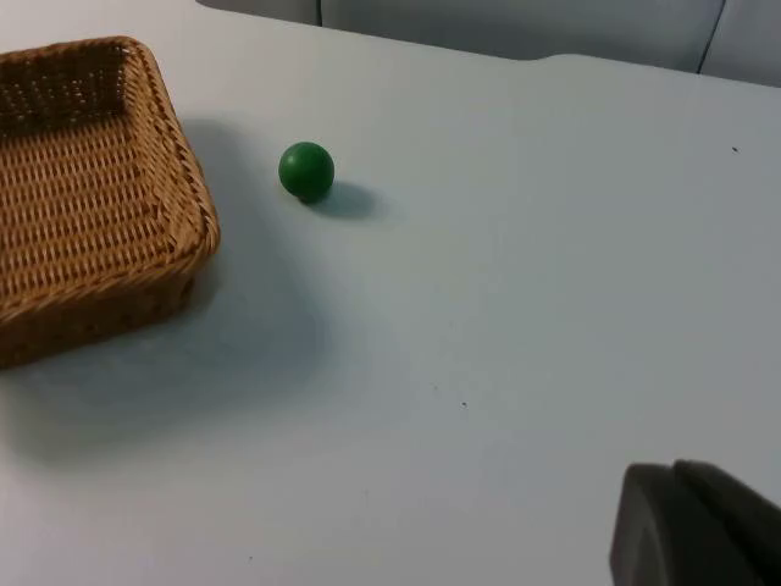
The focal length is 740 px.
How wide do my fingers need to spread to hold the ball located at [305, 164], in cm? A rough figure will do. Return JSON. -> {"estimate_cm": 4}
